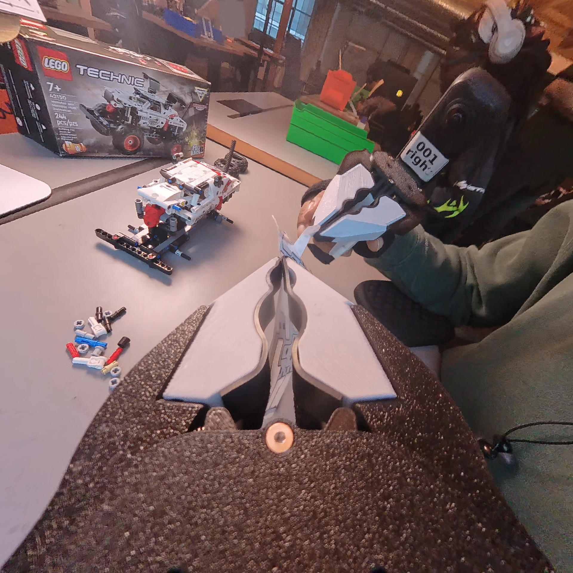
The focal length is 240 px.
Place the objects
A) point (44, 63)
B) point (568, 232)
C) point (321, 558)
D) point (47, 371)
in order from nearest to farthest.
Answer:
1. point (321, 558)
2. point (47, 371)
3. point (568, 232)
4. point (44, 63)

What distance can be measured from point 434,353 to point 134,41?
2.704 ft

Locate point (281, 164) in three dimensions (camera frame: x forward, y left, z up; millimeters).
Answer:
(650, 13, 330)

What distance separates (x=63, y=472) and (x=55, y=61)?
0.471 meters

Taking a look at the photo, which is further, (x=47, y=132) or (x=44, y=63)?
(x=47, y=132)

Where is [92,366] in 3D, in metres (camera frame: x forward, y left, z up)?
(0.202, 0.163, -0.067)

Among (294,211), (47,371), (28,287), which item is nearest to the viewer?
(47,371)

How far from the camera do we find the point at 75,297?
0.787 ft

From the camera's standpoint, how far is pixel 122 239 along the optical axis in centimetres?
28.9

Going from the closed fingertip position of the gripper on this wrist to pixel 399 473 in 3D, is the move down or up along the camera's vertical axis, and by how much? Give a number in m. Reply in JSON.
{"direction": "down", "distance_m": 0.051}

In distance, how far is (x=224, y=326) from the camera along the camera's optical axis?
87mm

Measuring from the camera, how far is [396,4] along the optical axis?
13.341 ft

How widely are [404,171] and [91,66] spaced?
17.71 inches

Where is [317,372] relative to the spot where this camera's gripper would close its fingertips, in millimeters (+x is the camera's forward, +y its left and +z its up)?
(-82, -9, -40)

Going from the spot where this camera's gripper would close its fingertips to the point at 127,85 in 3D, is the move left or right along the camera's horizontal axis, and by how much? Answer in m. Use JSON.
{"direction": "left", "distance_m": 0.251}

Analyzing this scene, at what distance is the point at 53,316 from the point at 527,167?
1.456 metres

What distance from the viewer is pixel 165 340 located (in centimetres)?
8.3

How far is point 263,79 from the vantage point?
388.6 cm

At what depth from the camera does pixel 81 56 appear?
1.073ft

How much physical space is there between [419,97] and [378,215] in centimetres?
567.2

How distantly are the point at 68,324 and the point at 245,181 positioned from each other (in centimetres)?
45.1

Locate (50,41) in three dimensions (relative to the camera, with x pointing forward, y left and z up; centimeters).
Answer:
(30.4, 29.8, 31.0)

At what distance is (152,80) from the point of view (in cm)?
39.8

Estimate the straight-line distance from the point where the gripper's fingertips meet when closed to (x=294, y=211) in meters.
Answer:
0.417

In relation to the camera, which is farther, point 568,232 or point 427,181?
point 568,232

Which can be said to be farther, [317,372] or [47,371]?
[47,371]

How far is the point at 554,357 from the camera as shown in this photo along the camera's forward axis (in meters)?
0.213
